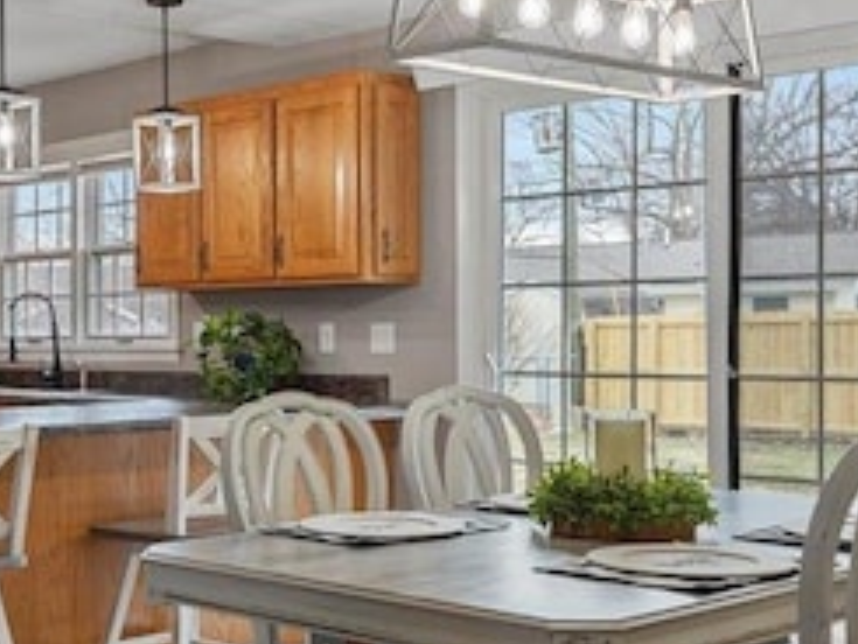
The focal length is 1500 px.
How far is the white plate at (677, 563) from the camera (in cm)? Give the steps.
Edge pixels: (583, 556), (798, 565)
True size ≈ 34.3 cm
Size in pixels = √((798 - 583)² + (565 - 556)²) = 215 px
Distance from the camera = focal length · true size / size in pixels = 1500 · 34.3 / 215 = 239.3 cm
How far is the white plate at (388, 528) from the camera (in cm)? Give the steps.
Edge pixels: (280, 528), (471, 528)
True size ≈ 35.7 cm
Size in pixels = 471 - 280 = 191 px
Distance from the camera = focal length · true size / size in pixels = 1500 · 35.7 / 191 = 280.4 cm
